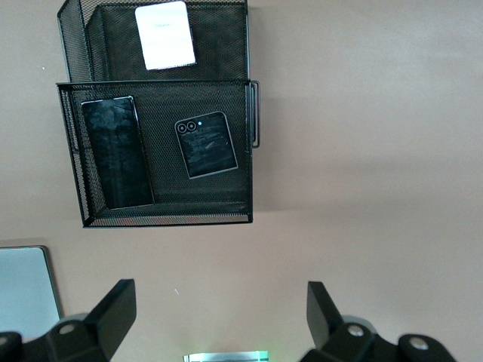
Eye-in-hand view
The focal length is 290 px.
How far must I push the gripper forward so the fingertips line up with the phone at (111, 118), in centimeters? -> About 25.9 cm, forward only.
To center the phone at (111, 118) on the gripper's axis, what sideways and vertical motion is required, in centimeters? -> In the gripper frame, pointing the fingers straight at the phone at (111, 118) calls for a shift of 17.1 cm to the left and 11.9 cm up.
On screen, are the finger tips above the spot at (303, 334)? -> Yes.
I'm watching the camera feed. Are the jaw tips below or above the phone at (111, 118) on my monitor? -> In the picture, the jaw tips are below the phone at (111, 118).
